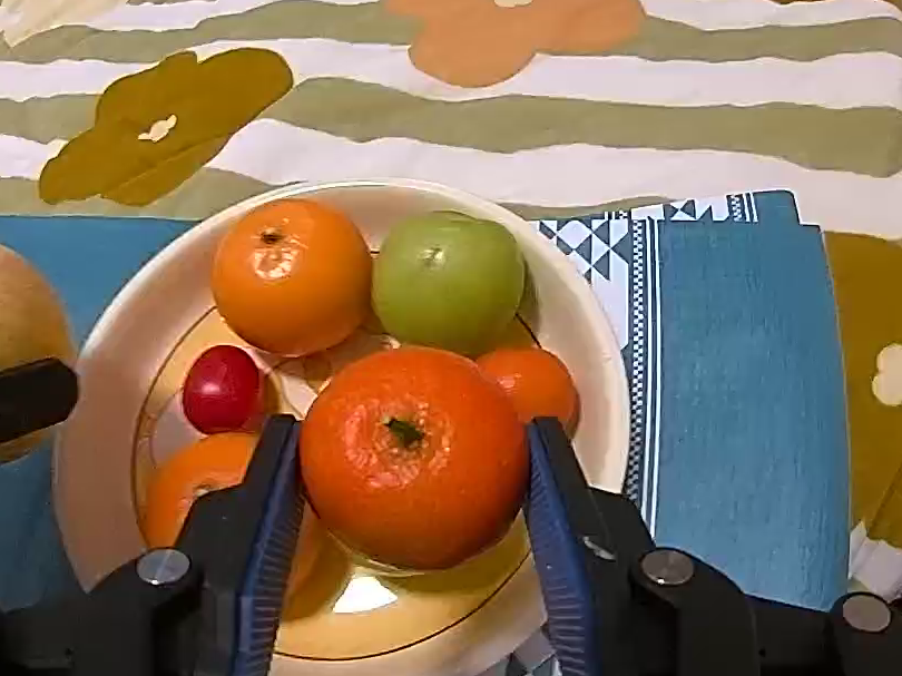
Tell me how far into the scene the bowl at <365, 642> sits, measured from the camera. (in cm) About 19 centimetres.
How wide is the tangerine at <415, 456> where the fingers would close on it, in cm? Close to 4 centimetres.
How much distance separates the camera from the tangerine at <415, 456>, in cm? The tangerine at <415, 456> sits about 10 centimetres away.
